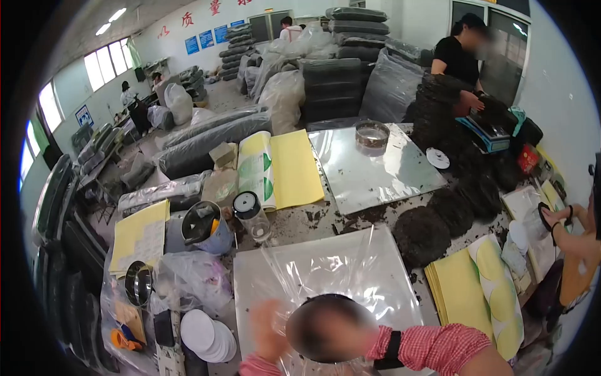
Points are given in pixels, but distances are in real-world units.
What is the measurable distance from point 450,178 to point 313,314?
0.81 m

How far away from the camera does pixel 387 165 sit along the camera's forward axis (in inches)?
31.87

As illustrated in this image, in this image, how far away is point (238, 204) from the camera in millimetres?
484

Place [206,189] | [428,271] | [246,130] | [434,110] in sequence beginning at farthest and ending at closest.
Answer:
1. [246,130]
2. [434,110]
3. [206,189]
4. [428,271]

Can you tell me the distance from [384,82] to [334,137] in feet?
4.63

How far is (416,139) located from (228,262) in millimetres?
1037

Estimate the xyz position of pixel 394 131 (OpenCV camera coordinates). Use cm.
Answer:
(43.4, -34.8, 94.6)

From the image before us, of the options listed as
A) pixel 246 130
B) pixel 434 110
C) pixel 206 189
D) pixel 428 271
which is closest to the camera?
pixel 428 271

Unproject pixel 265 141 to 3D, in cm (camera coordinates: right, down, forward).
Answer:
(-24.9, -27.4, 91.7)

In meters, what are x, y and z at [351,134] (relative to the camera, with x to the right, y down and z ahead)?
(0.193, -0.327, 0.982)

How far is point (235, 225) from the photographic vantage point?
2.200ft

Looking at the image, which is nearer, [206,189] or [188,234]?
[188,234]

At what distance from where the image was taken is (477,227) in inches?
22.21

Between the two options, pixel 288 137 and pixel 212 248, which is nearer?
pixel 212 248

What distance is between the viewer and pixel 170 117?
263.2 cm

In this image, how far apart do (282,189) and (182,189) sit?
0.46 m

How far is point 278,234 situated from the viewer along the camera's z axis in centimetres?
63.4

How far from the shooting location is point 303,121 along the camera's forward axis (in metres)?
2.02

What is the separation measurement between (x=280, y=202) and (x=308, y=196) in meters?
0.11

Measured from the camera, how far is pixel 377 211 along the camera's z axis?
662 mm

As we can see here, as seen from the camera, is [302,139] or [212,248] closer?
[212,248]

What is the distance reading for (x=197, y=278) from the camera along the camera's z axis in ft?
1.34

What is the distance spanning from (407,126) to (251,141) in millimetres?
898
